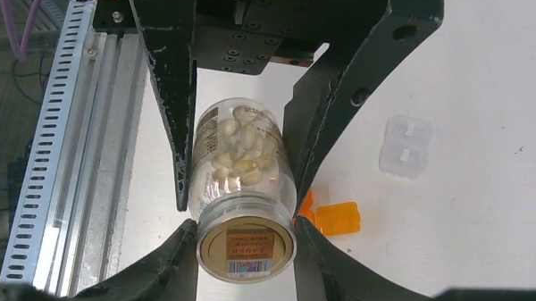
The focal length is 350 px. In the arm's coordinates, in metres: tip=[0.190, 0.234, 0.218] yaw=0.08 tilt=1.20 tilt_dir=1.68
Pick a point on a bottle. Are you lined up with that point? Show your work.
Bottle: pixel (243, 188)
Where the gripper would land if it went straight down: (248, 224)
Gap right in the picture ≈ -0.001 m
Gap up in the picture ≈ 0.014 m
Picture right, in the arm's axes = (cos(yaw), sin(yaw)) = (cos(0.08), sin(0.08)) = (0.997, 0.080)
Picture up, in the arm's axes = (-sin(yaw), cos(yaw)) = (-0.080, 0.997)
Move = gap right × picture right + gap up × picture up = -0.001 × (0.997, 0.080) + 0.014 × (-0.080, 0.997) = (-0.002, 0.014) m
Target = tip + move = (0.190, 0.234) + (-0.002, 0.014) = (0.188, 0.248) m
Length of the move = √((-0.002)² + 0.014²) = 0.014 m
Lined up (within 0.02 m)? 0.014 < 0.02, so yes
